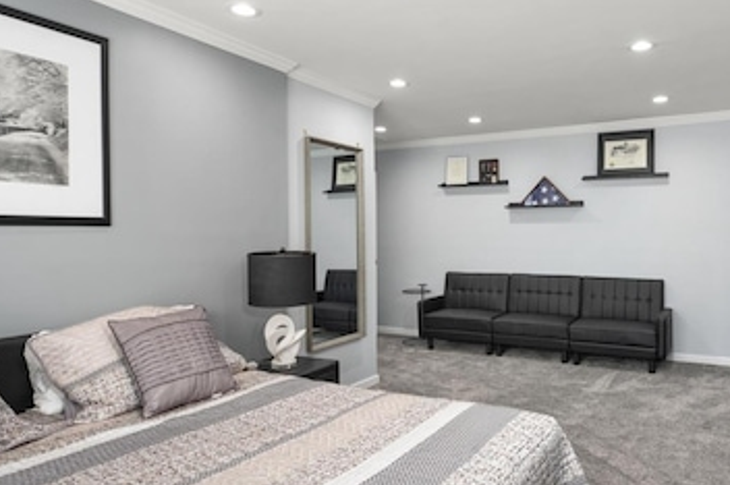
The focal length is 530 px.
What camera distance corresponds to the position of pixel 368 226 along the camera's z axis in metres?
4.65

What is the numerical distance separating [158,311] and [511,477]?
1.88m

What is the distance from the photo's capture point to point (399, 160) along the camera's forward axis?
23.2 ft

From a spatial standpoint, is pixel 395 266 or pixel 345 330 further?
pixel 395 266

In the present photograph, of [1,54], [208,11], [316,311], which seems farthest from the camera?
[316,311]

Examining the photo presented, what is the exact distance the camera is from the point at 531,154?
6004mm

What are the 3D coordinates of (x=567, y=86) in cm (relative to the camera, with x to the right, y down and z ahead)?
(171, -130, 421)

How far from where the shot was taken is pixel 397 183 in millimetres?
7097

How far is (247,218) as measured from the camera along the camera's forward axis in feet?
11.8

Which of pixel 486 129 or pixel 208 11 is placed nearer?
pixel 208 11

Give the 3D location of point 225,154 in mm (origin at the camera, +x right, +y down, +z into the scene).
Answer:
(-810, -530, 3467)

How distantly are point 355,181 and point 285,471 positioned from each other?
10.6 feet

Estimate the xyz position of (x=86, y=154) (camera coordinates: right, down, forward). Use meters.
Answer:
(-1.29, -0.41, 2.83)

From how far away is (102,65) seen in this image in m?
2.90

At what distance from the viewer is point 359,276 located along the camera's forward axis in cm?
455

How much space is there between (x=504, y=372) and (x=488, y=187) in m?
2.41

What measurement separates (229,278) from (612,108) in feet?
12.6

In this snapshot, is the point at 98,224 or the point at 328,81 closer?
the point at 98,224

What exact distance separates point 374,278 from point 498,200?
7.60ft

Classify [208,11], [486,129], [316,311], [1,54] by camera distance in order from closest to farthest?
[1,54] → [208,11] → [316,311] → [486,129]

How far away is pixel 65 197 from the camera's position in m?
2.75

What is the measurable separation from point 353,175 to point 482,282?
248 cm

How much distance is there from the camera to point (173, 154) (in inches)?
125
